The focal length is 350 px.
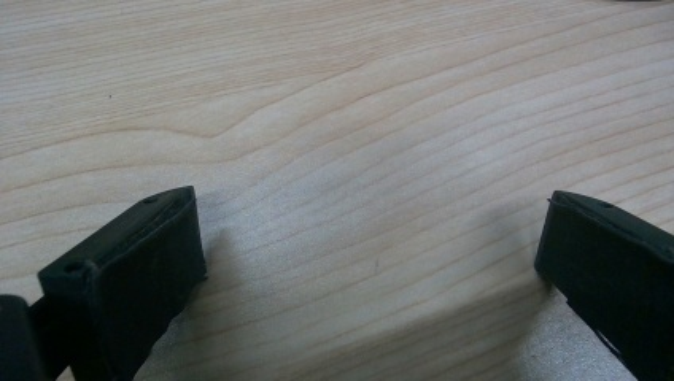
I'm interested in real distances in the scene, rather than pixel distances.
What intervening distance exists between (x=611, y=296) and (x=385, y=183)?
0.203 ft

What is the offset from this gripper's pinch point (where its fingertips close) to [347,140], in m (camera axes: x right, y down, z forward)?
(-0.007, -0.023, 0.003)

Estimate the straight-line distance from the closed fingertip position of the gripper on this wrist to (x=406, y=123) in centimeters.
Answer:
3.3

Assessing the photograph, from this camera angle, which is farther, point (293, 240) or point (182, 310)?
point (293, 240)

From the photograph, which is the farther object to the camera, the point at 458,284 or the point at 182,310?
the point at 458,284

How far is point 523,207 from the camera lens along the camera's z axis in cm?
10.8

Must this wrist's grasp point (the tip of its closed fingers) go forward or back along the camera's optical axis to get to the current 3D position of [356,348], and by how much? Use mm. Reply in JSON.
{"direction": "back", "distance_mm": 21}

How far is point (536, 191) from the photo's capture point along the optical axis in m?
0.110

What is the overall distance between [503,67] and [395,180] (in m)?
0.066

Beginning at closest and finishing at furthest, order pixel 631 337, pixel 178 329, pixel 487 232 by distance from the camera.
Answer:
pixel 631 337 → pixel 178 329 → pixel 487 232

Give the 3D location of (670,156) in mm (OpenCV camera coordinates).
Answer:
(112, -11, 115)

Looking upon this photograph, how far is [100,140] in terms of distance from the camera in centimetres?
11.4

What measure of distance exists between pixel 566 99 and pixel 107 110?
16.4cm

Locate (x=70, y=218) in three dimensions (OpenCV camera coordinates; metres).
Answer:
(-0.080, 0.009, 0.103)

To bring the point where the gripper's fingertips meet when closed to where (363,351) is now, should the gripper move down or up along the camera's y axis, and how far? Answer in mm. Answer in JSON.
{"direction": "down", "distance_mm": 37}

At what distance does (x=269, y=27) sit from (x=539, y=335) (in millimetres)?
141

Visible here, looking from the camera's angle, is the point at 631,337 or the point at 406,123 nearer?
the point at 631,337

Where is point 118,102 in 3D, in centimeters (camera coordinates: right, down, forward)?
(-7.7, -3.1, 12.1)

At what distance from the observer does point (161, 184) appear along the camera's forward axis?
4.26 inches

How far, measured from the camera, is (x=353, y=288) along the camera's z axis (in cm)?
9.7

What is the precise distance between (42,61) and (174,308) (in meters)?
0.121

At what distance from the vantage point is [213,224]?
10.4 cm

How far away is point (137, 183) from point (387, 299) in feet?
0.277

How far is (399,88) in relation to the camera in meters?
0.125

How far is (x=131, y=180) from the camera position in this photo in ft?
0.357

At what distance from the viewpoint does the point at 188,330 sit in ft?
0.277

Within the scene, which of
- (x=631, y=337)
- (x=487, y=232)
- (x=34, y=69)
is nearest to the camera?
(x=631, y=337)
